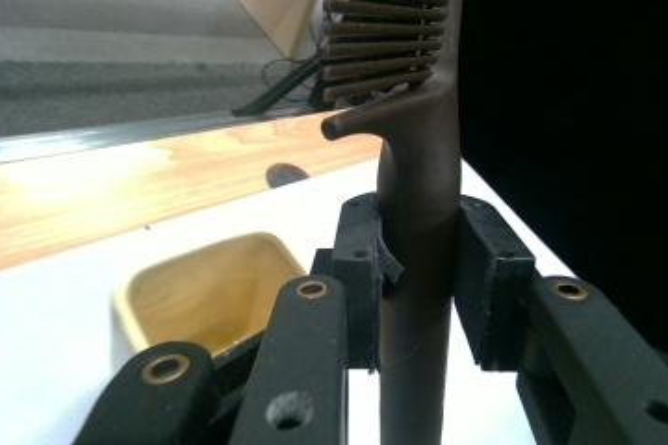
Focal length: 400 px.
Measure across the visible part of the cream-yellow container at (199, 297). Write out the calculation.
True span ≈ 7.7 cm
Edge pixels: (123, 329), (301, 270)
Span in pixels = √((301 − 123)² + (329 − 270)²) = 188 px
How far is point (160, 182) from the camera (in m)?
0.348
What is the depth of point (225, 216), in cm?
33.2
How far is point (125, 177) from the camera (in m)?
0.336
